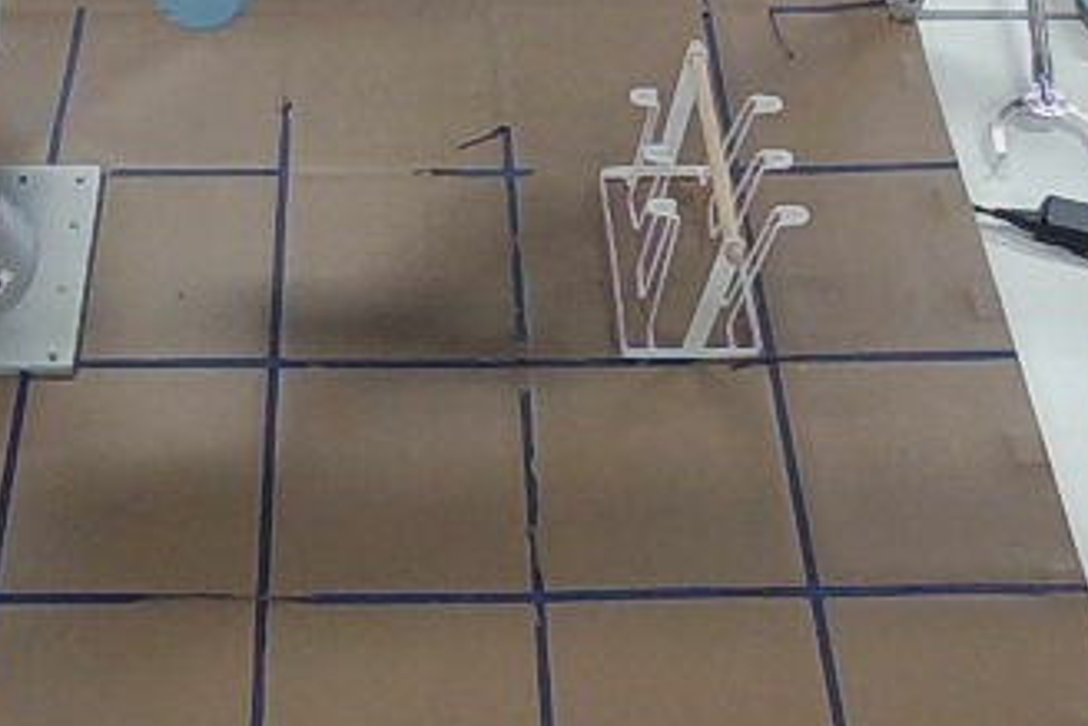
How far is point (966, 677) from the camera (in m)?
1.02
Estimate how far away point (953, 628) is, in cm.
103.7
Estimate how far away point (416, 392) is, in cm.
116.7
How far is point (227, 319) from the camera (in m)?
1.21
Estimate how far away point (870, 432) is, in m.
1.14
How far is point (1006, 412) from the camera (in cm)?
114.5
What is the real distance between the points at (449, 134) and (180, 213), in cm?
30.3
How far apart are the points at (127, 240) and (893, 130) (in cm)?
82.2
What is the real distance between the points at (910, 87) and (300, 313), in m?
0.72
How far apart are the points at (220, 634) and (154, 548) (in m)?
0.10
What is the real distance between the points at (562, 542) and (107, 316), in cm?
49.7
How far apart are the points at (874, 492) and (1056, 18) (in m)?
0.78
